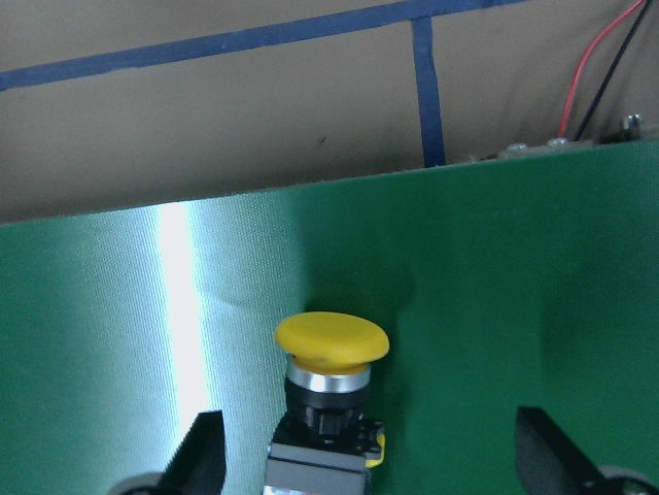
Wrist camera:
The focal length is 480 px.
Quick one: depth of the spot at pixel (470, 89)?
23.7 centimeters

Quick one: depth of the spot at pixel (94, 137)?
26.0 centimeters

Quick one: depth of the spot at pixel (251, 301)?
18.5 centimeters

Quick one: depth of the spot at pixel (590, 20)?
22.9 centimeters

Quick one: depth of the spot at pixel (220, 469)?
14.2 centimeters

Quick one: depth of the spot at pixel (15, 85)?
26.3 centimeters

